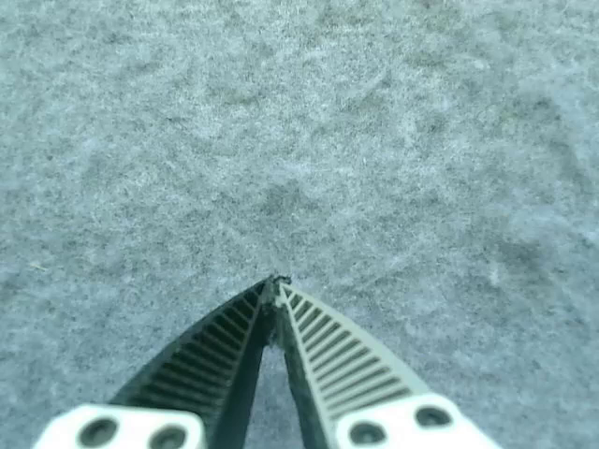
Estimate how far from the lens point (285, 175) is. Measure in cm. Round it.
16 cm.
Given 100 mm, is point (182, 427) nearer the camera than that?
Yes.
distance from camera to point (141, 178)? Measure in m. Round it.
0.15 m.
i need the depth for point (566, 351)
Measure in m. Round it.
0.15 m.
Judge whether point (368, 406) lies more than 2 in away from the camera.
Yes.
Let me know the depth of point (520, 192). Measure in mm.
156 mm.
